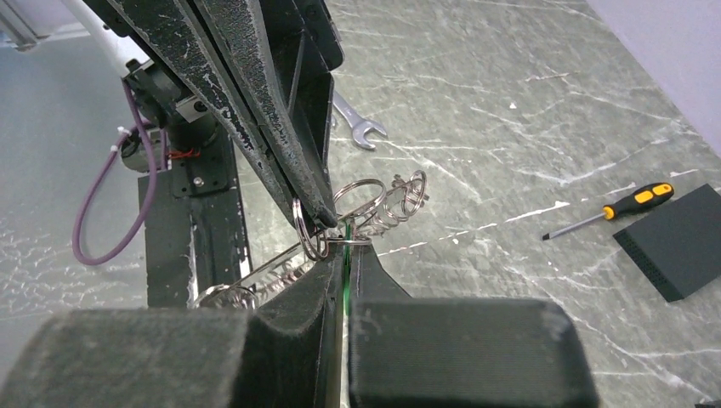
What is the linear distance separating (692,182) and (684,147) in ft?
0.207

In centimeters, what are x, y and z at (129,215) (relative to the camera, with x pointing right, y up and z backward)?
(-30.5, -1.7, -46.9)

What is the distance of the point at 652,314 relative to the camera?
44.5 centimetres

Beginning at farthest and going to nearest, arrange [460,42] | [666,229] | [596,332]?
[460,42], [666,229], [596,332]

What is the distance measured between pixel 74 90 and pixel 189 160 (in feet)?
0.798

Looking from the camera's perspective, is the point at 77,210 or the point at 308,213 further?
the point at 77,210

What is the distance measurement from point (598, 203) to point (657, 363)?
0.676 feet

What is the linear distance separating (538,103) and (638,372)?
1.302 feet

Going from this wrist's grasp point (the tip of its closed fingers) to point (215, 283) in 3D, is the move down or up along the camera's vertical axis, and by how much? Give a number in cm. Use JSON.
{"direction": "down", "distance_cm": 7.8}

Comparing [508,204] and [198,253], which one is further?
[508,204]

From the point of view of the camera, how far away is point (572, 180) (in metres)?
0.527

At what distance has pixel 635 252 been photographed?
1.531 ft

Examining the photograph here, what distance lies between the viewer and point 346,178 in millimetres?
512

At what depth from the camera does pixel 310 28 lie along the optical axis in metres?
0.149

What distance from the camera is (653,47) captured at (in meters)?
0.622

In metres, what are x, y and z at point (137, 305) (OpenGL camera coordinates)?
(-0.264, -0.119, -0.420)

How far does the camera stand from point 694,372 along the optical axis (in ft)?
1.368

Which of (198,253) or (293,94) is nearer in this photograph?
(293,94)

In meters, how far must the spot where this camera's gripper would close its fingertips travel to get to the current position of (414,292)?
0.315

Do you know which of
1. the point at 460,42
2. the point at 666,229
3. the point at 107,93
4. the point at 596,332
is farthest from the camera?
the point at 460,42

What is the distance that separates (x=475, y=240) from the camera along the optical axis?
47.9 cm

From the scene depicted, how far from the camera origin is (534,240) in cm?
48.2

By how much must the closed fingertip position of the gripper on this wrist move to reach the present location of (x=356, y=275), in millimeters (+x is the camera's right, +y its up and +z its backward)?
(3, -2, 47)

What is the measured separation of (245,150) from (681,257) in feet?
1.816

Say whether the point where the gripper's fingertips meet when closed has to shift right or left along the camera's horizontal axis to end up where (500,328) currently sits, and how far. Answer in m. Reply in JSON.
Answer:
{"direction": "right", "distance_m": 0.017}

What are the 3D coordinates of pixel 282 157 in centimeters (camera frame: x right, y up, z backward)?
(-2.5, 1.3, -11.0)
